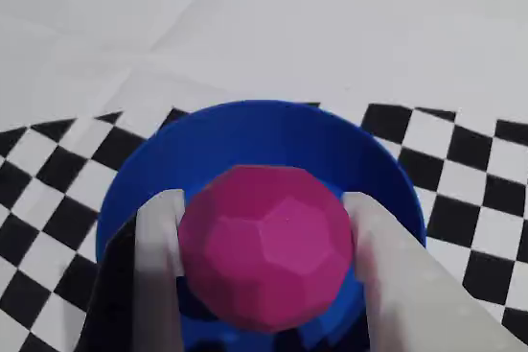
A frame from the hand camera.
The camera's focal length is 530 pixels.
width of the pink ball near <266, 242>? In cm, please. 3.5 centimeters.
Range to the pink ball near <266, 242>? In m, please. 0.095 meters.
